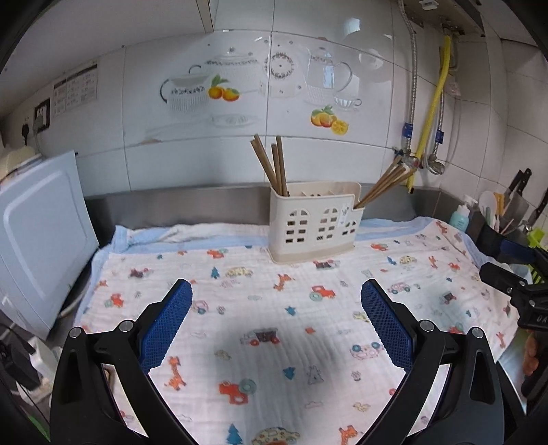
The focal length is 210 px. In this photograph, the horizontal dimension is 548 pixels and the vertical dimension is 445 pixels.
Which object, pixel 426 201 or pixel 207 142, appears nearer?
pixel 207 142

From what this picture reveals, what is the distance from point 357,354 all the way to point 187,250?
1.226 feet

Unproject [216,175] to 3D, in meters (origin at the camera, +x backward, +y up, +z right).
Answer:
(-0.455, 0.104, -0.134)

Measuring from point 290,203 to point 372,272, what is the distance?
0.22m

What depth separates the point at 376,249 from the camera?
0.46m

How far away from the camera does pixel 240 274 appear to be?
1.231 feet

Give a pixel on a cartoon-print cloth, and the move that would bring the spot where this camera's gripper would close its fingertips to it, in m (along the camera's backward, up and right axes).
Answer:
(274, 308), offset (-0.181, -0.102, -0.003)

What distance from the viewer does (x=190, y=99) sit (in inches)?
14.15

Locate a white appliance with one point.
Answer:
[38, 236]

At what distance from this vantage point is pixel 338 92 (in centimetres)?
41.1

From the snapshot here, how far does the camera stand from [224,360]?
0.740ft

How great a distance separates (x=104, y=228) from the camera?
415mm

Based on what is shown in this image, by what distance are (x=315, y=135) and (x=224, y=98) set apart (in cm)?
22.2

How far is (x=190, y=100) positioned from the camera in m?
0.36

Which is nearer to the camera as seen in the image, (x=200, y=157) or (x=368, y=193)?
(x=368, y=193)

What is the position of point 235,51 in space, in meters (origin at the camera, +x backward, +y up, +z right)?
(-0.326, 0.352, -0.085)

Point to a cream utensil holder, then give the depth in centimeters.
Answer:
(313, 223), 37.8 centimeters

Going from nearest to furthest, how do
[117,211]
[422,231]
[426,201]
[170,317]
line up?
[170,317]
[117,211]
[422,231]
[426,201]

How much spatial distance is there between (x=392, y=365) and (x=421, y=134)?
61.4 cm

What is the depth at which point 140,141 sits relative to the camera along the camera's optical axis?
37.4 centimetres
